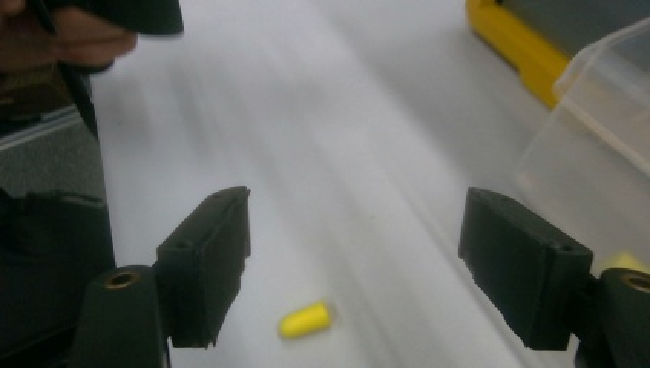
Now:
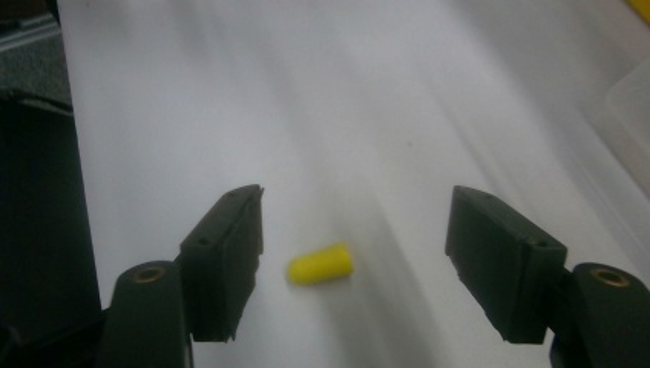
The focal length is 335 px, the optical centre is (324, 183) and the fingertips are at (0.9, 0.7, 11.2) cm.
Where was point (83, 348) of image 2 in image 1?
out of view
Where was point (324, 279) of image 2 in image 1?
[308, 332]
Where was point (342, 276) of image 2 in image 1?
[322, 329]
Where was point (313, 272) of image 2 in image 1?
[299, 326]
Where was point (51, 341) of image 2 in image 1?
out of view
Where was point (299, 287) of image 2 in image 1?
[289, 340]
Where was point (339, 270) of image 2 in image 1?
[320, 323]
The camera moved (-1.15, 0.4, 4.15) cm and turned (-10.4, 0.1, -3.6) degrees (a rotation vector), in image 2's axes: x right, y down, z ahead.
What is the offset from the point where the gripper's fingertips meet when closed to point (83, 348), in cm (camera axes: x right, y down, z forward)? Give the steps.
In image 1: out of view, so can't triangulate
Depth by eye ≈ 12.3 cm
Right of the camera ≈ -9.0 cm
Down from the camera ≈ 6.1 cm
From the fingertips = (right, down, depth) - fingertips = (-9.0, 6.1, 12.3) - (0.9, 0.7, 11.2) = (-9.9, 5.4, 1.1) cm
Between the fingers? no
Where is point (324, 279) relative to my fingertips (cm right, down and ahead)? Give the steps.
In image 1: (308, 332)
Lens distortion: small
With the camera's turn undone = (308, 332) rotated by (10.4, -0.1, 3.6) degrees = (301, 263)
Disparity in x = 301 - 324 = -23 px
Pixels from centre = 301 - 324 = -23 px
Depth = (focal length · move right - pixels from centre · move ahead) / disparity = (335 · (-1.15) - (-23) · 4.15) / (-23) = (-385.25 - (-95.45)) / (-23) = -289.8 / (-23) = 12.6 cm
Right of the camera = (x - centre x) · depth / focal length = (324 - 324) · 12.6 / 335 = 0.0 cm
Down from the camera = (y - centre y) · depth / focal length = (279 - 183) · 12.6 / 335 = 3.6 cm
From the fingertips = (right, down, depth) - fingertips = (0.0, 3.6, 12.6) - (0.9, 0.7, 11.2) = (-0.9, 2.9, 1.4) cm
Between the fingers? no
